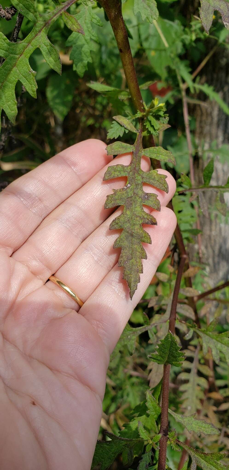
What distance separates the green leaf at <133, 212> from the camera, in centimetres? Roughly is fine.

18 centimetres.

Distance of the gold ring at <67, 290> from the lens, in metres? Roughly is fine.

0.20 metres.

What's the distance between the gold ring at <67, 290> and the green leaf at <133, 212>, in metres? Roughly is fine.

0.05 metres.

